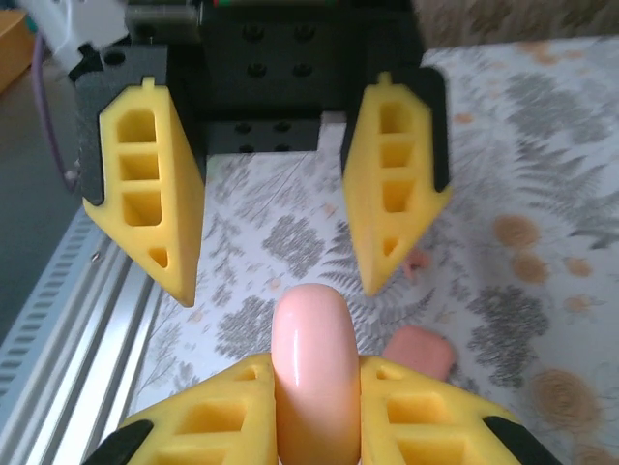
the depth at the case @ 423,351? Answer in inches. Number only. 10.3
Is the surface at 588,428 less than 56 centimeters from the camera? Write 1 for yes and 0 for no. 1
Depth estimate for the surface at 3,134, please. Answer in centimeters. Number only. 53.4
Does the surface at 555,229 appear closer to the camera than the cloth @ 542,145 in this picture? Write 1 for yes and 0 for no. 1
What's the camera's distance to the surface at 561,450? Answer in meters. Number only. 0.054
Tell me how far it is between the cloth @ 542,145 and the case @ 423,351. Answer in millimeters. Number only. 293
